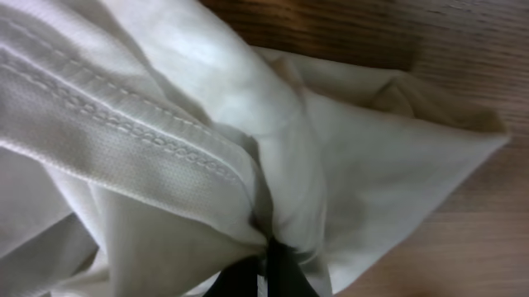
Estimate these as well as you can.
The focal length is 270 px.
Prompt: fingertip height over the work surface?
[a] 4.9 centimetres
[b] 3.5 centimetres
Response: [a]

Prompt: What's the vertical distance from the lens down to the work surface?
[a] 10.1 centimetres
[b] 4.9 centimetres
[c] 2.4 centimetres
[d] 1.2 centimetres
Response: [a]

